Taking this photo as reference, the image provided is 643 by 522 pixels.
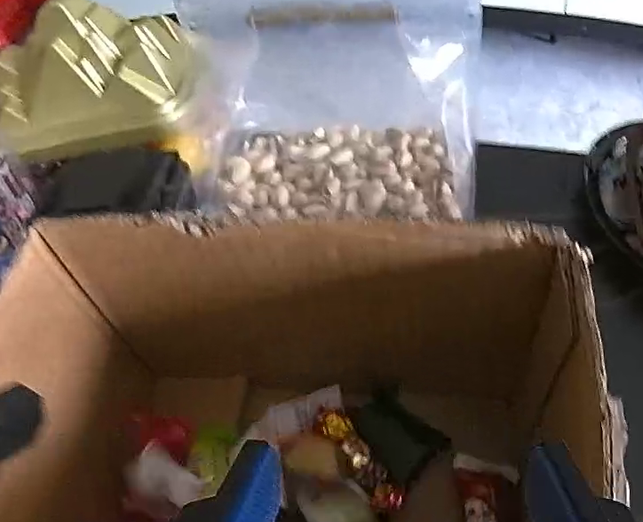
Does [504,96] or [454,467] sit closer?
[454,467]

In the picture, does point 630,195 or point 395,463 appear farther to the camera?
point 630,195

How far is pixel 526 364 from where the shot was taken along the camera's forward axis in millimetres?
242

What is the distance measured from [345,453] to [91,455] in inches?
5.47

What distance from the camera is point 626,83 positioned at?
45.22 inches

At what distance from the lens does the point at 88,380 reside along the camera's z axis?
0.885 feet

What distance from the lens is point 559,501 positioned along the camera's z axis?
8.6 cm

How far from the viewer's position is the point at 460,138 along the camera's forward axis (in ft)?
1.199

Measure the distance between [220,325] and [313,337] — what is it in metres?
0.048

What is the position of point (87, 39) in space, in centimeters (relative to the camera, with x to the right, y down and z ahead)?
(-17.7, -16.4, 35.7)

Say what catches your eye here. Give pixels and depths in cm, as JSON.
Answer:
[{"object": "bench", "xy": [530, 190], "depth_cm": 40.2}]

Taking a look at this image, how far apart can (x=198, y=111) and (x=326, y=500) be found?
0.281 m

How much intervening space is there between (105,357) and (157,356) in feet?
0.116

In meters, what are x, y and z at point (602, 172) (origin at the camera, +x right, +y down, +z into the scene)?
(0.217, -0.073, 0.384)

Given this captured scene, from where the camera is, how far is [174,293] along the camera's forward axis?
0.827ft

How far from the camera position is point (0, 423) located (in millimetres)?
121

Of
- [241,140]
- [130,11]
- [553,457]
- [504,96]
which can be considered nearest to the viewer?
[553,457]

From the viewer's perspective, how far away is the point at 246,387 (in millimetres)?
317
